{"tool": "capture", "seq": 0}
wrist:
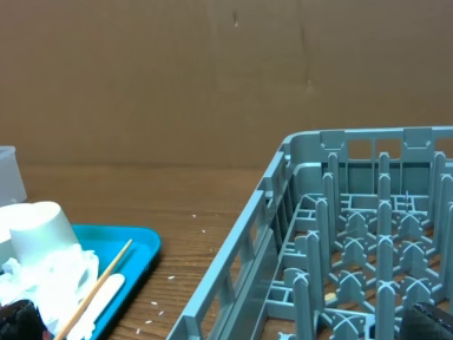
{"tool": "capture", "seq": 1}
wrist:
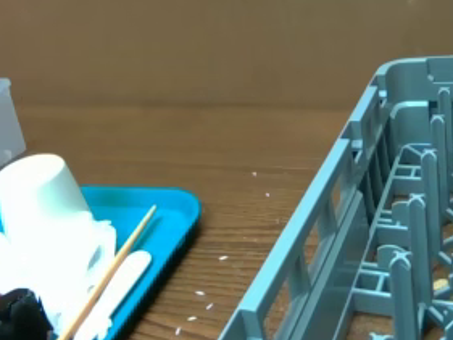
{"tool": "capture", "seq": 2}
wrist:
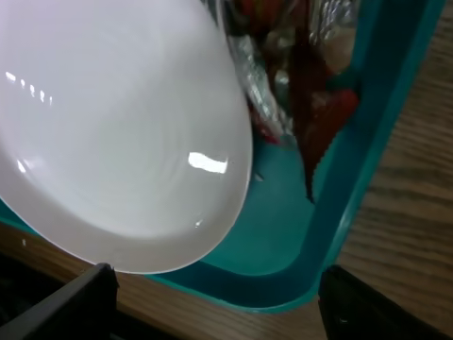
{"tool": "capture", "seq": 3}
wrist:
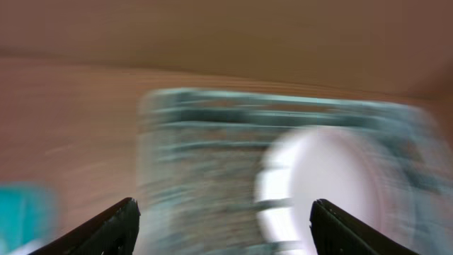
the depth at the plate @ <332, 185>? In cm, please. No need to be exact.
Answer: From the viewpoint of this photo, the plate @ <332, 185> is 41 cm away.
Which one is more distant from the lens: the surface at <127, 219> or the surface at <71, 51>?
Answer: Seen from the camera, of the surface at <127, 219> and the surface at <71, 51> the further one is the surface at <71, 51>.
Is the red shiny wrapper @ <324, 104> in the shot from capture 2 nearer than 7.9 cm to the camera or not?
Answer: No
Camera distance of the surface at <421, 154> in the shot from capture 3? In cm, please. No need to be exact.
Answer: The depth of the surface at <421, 154> in the shot from capture 3 is 50 cm.
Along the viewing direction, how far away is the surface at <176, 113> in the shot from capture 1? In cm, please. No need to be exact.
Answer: In camera coordinates, the surface at <176, 113> in the shot from capture 1 has a depth of 76 cm.
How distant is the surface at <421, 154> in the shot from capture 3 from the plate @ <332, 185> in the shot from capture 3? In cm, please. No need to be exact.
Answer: A string stretched from the plate @ <332, 185> in the shot from capture 3 to the surface at <421, 154> in the shot from capture 3 would measure 26 cm.
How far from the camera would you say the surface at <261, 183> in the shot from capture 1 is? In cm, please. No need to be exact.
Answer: The z-distance from the camera to the surface at <261, 183> in the shot from capture 1 is 53 cm.
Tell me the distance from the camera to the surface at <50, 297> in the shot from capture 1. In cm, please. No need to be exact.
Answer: Looking through the camera, the surface at <50, 297> in the shot from capture 1 is about 40 cm away.
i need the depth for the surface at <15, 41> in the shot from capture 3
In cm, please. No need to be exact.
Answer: The distance between the camera and the surface at <15, 41> in the shot from capture 3 comes out to 41 cm.
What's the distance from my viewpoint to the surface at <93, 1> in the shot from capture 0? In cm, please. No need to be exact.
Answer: Seen from the camera, the surface at <93, 1> in the shot from capture 0 lies at a depth of 66 cm.
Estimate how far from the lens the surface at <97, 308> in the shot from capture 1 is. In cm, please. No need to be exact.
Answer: The depth of the surface at <97, 308> in the shot from capture 1 is 39 cm.
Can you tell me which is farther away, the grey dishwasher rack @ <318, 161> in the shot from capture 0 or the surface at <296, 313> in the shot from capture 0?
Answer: Between the grey dishwasher rack @ <318, 161> in the shot from capture 0 and the surface at <296, 313> in the shot from capture 0, the greater distance from the camera belongs to the grey dishwasher rack @ <318, 161> in the shot from capture 0.
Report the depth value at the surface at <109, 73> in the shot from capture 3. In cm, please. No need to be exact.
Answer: Judging by eye, the surface at <109, 73> in the shot from capture 3 is 44 cm from the camera.
